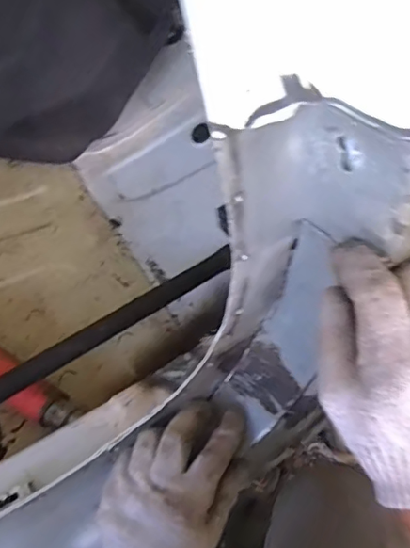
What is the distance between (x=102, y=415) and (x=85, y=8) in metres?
0.593

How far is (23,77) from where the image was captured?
820 millimetres

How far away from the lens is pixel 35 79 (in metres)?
0.823

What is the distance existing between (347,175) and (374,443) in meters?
0.143

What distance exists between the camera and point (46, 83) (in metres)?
0.827

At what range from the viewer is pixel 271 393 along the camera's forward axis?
439 mm

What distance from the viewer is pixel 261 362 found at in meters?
0.436

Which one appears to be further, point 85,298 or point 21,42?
point 21,42

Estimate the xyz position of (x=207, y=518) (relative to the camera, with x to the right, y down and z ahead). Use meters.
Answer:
(0.003, 0.191, 0.415)

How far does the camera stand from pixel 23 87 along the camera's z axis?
2.699 feet

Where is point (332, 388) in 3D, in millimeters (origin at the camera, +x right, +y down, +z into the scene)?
(71, 63, 288)

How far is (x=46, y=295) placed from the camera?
2.339 ft

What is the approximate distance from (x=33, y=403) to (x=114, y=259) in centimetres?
21.5

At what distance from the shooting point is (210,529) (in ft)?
1.371

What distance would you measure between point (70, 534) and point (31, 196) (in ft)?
1.636

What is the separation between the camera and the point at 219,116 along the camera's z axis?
9.60 inches

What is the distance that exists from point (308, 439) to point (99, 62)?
2.028 ft

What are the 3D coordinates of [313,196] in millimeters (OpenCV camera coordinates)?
(67, -47, 318)

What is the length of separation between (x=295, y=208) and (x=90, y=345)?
0.340m
